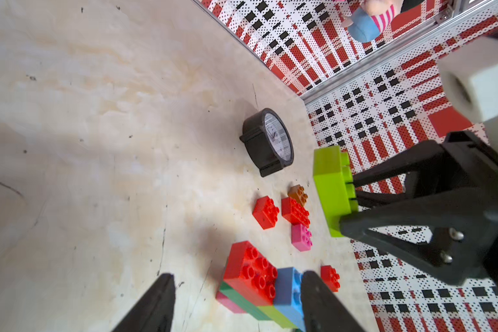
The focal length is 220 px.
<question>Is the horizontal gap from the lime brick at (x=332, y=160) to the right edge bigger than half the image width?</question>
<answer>no</answer>
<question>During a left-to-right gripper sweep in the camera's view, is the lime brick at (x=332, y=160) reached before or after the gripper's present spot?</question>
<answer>after</answer>
